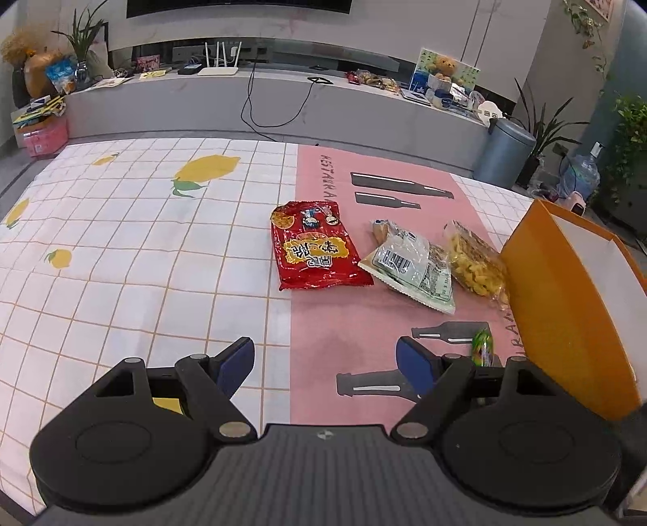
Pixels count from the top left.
Input: If the image were rotated by two quarter turns, would the grey bin seen at (508, 147) sit on the left or right?
A. left
B. right
Output: A. left
Input: Suppose the planner flips the frame vertically. Which side, right or left, holds the grey bin seen at (508, 147)?
A. left
B. right
Output: B. right
